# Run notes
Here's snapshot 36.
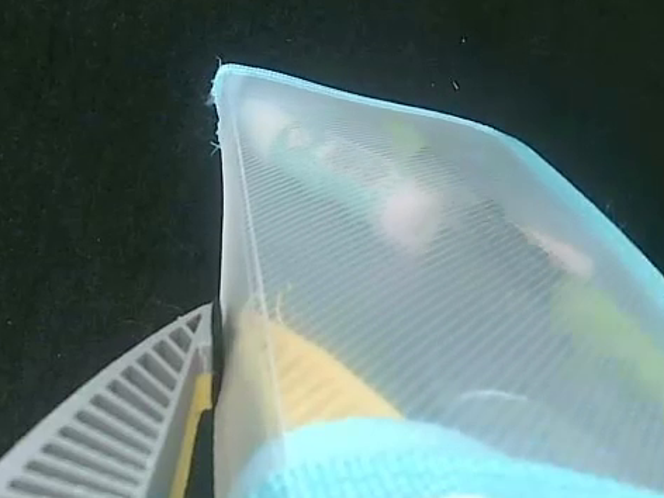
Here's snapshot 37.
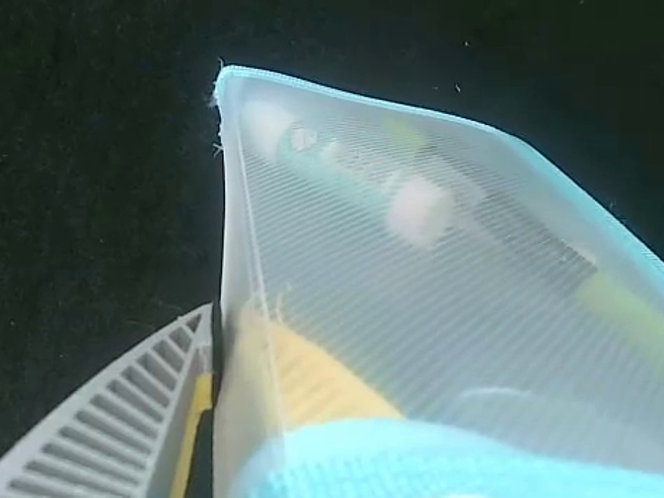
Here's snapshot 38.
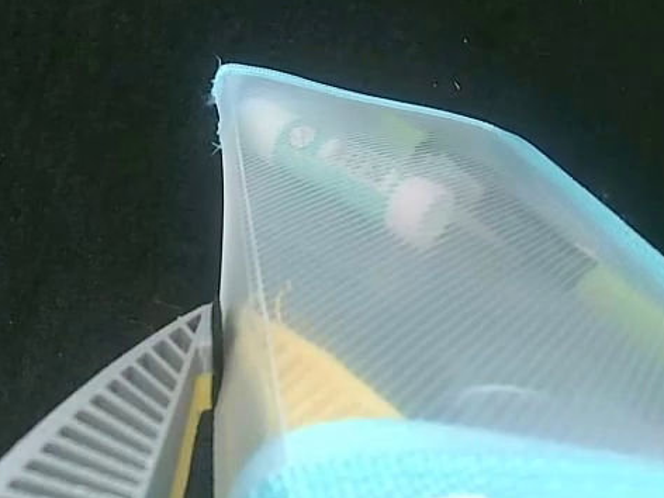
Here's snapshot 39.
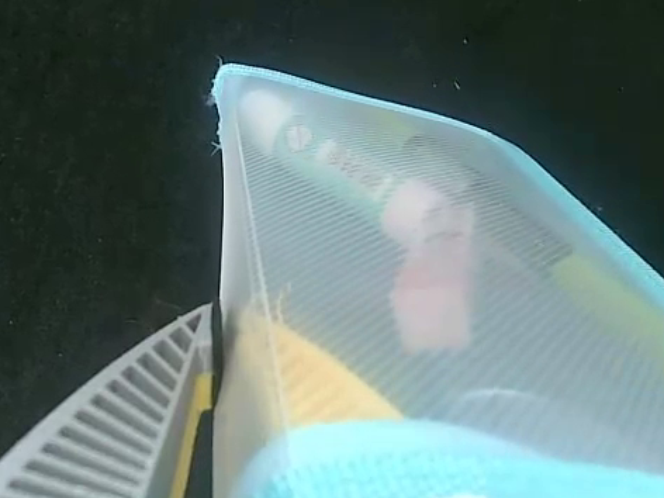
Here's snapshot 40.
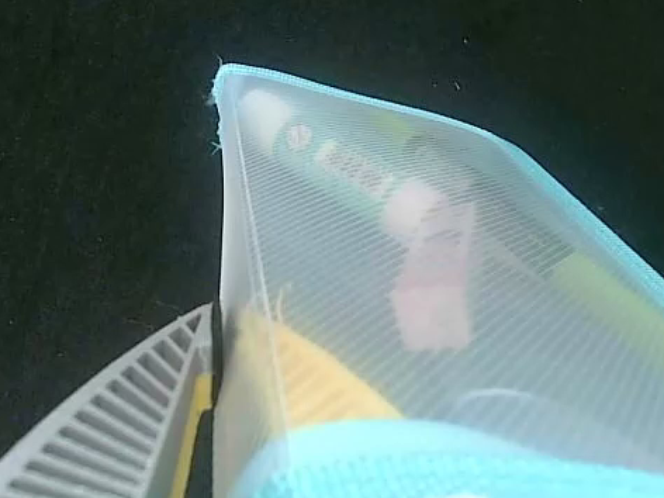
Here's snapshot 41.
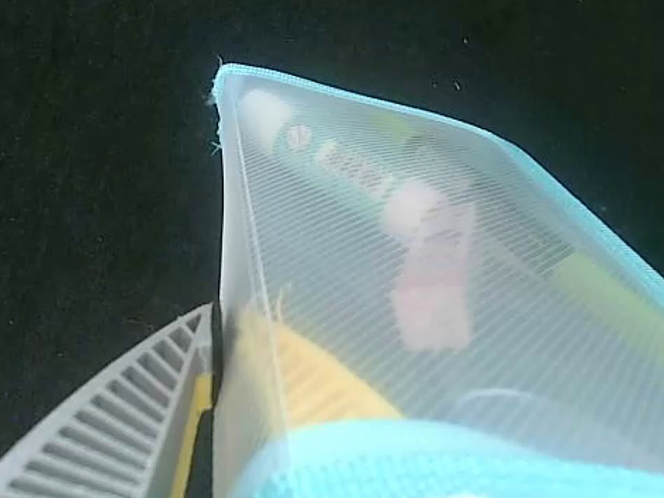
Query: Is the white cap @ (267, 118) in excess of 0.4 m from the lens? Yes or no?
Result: No
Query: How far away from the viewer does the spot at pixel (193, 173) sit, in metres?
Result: About 0.261 m
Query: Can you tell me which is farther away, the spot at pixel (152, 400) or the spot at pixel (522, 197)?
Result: The spot at pixel (522, 197)
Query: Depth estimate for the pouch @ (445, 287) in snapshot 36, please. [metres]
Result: About 0.206 m
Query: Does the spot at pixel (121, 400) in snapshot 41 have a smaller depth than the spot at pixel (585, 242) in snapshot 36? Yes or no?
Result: Yes
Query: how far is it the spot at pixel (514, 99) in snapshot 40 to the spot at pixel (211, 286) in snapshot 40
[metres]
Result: About 0.152 m
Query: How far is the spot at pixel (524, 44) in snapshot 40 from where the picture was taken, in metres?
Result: About 0.279 m
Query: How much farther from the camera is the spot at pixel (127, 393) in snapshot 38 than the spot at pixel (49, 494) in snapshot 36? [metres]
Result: 0.022 m
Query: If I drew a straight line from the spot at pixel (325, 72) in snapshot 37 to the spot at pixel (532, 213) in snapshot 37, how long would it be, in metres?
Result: About 0.103 m
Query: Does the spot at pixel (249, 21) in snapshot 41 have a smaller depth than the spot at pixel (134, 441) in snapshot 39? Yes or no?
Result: No
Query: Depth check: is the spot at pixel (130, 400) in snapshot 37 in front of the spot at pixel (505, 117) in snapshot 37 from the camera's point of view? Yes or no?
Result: Yes
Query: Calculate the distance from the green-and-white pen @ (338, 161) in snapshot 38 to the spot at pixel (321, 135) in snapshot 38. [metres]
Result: About 0.013 m
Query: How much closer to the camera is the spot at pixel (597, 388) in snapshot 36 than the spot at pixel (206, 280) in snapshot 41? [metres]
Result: 0.066 m
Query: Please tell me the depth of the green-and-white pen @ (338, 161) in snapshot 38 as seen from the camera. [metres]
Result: About 0.237 m
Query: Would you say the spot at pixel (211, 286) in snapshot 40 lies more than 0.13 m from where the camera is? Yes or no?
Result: Yes
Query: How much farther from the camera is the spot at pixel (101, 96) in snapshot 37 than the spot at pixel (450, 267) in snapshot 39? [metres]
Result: 0.041 m
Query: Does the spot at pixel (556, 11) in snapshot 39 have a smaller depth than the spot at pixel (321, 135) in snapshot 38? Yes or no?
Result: No
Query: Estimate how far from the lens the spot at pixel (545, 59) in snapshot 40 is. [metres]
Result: About 0.279 m
